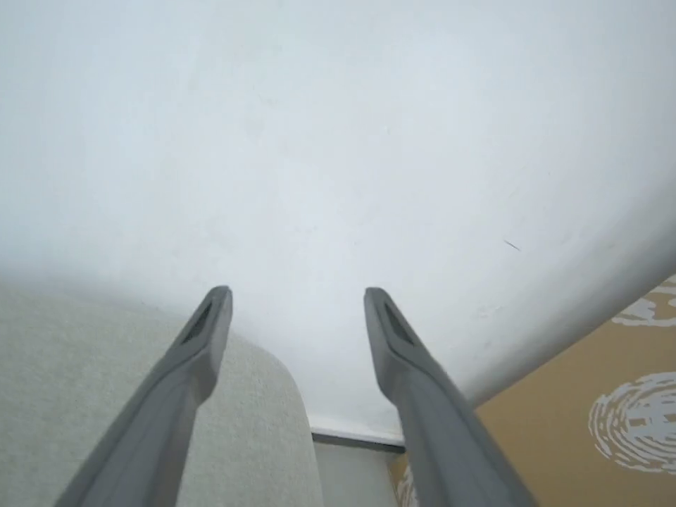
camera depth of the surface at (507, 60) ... 34.2 cm
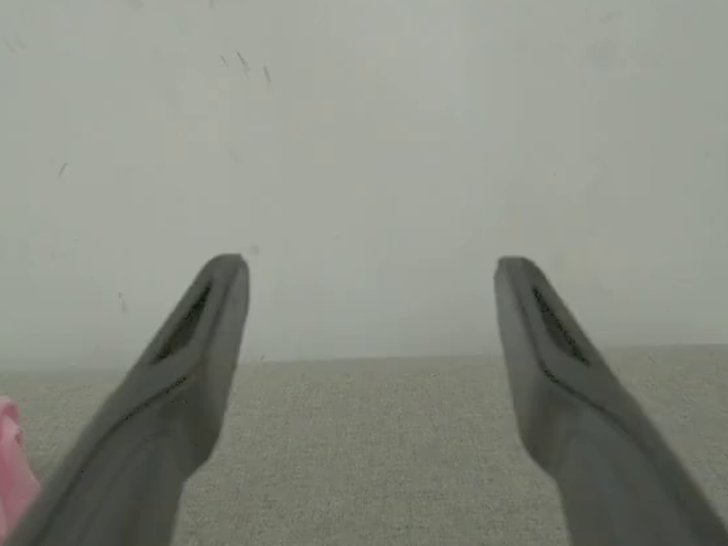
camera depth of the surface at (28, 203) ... 55.7 cm
